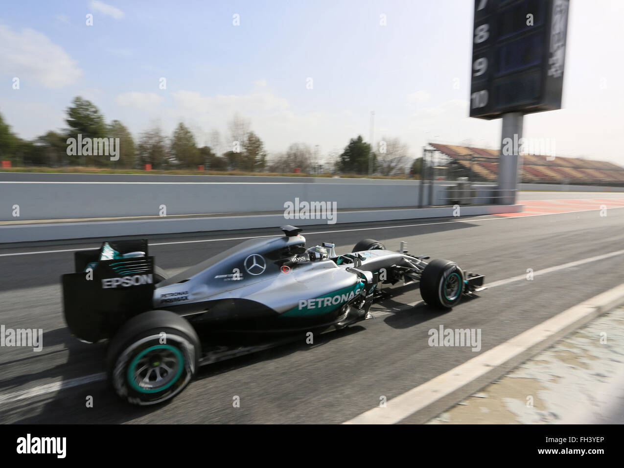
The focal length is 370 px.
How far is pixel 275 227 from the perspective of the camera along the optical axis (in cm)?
1171

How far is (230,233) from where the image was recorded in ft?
35.2

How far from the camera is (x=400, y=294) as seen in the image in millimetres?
5499

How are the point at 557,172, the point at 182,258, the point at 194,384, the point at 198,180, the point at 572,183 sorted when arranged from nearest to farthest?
the point at 194,384, the point at 182,258, the point at 198,180, the point at 572,183, the point at 557,172

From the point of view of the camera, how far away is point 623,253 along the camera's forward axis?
890cm

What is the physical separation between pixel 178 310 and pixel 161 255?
190 inches

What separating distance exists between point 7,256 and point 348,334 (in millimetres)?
7212

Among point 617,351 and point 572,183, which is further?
point 572,183

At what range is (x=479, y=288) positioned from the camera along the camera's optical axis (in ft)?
18.3

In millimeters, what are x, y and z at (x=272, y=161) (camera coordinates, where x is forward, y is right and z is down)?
(34264, -3677, -6677)

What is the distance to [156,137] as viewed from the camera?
3446 centimetres

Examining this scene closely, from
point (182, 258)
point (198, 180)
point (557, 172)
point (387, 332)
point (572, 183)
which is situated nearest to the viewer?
point (387, 332)

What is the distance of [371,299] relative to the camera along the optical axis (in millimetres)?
4453

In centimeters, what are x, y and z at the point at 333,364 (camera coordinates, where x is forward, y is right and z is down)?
(350, 20, 124)

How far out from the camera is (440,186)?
16.9 metres

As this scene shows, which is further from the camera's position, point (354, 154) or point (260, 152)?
point (354, 154)

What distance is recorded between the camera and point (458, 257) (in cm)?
801

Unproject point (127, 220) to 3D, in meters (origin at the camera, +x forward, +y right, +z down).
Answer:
(9.98, -4.99, -0.36)

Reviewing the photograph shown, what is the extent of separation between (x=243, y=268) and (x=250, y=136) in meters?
38.3

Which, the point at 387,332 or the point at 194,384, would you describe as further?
the point at 387,332

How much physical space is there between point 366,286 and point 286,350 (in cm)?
127

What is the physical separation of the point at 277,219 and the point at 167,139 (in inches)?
1084

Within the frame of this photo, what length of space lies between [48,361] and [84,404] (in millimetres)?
947
